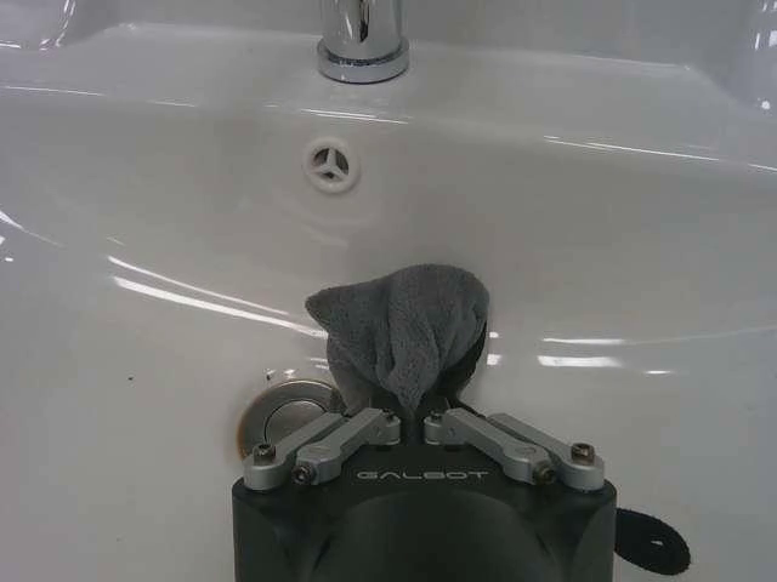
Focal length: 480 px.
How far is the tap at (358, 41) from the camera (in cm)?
25.1
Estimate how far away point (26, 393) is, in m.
0.254
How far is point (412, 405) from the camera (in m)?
0.171
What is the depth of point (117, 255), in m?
0.278
